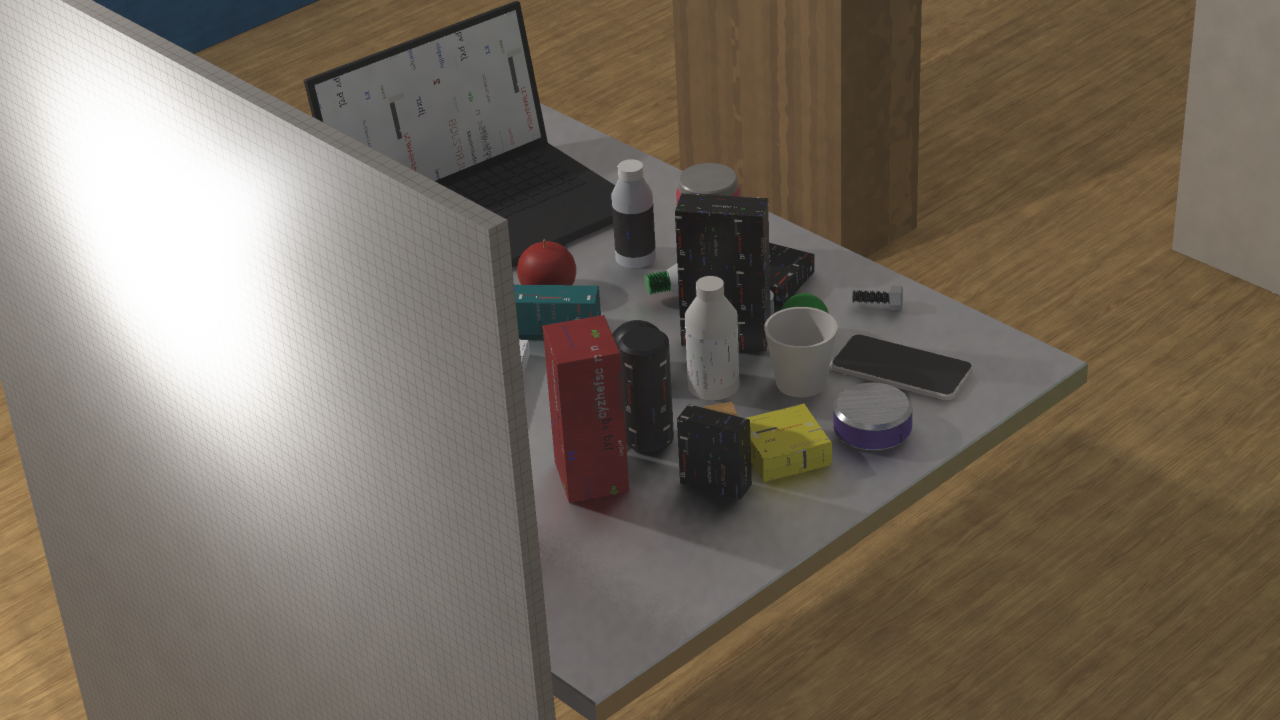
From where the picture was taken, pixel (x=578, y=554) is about 2.35m away.
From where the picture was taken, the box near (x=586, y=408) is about 2.36m away.
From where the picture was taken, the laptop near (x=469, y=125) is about 2.95m away.
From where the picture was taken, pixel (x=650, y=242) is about 2.78m away.
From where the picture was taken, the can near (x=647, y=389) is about 2.43m away.
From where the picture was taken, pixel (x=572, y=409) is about 2.35m away.
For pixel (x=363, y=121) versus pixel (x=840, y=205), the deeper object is pixel (x=840, y=205).
